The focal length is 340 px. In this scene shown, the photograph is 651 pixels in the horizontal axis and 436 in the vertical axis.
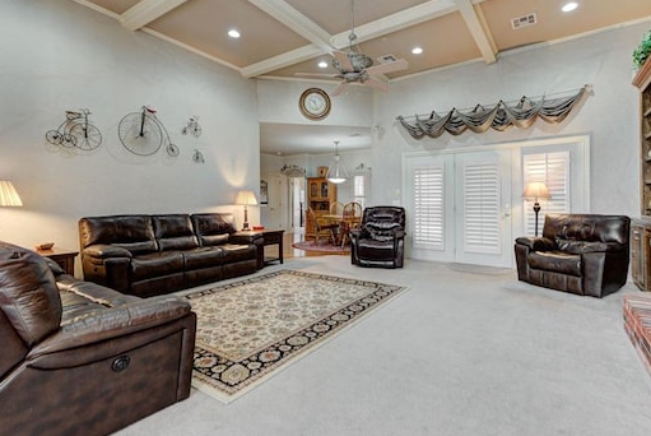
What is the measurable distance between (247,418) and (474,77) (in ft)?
19.1

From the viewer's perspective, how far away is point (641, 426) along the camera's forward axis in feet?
5.20

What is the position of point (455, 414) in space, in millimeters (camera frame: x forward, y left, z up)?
(1735, -682, -1027)

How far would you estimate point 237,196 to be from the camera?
5912 millimetres

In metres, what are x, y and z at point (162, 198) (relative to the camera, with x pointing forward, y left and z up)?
(5.11, 2.41, 0.30)

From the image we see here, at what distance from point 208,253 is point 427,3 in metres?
4.13

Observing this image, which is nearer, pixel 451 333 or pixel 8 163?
pixel 451 333

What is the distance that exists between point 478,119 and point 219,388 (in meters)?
5.16

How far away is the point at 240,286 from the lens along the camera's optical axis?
436 cm

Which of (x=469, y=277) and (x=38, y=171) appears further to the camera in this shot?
(x=469, y=277)

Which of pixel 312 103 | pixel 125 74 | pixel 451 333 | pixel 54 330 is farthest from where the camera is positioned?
pixel 312 103

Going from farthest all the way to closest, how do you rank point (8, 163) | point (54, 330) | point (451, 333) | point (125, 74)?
point (125, 74) → point (8, 163) → point (451, 333) → point (54, 330)

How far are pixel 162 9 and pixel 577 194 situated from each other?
6.06 metres

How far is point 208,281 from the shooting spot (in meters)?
4.49

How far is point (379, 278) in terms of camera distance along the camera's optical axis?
472 centimetres

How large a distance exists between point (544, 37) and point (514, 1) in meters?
1.29

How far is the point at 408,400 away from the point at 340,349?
74cm

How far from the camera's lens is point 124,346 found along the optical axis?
167 cm

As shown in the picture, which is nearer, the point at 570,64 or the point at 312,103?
the point at 570,64

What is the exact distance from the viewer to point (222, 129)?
19.1 ft

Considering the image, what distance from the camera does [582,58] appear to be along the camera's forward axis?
4593 millimetres

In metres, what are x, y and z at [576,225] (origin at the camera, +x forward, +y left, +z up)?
(4.24, -3.29, -0.09)

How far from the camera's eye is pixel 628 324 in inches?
99.9
